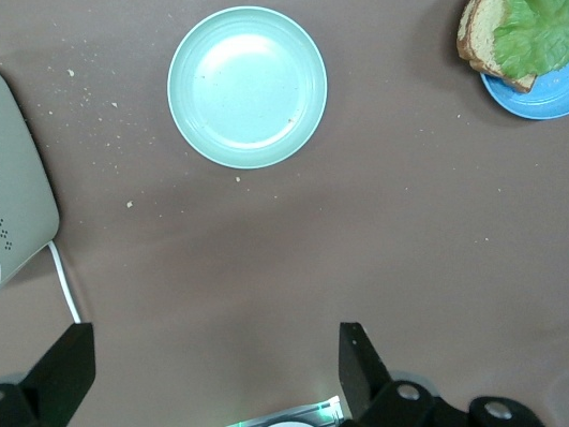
1. Tell me which way, left or right, the TCP should go for the plate at x=246, y=81.
right
2. Could you estimate how far the plate at x=246, y=81 is from the camera? (in cm) Just the number.
53.0
3. As seen by the hand camera, should the hand move up or down to line up on the plate at x=246, y=81?
up
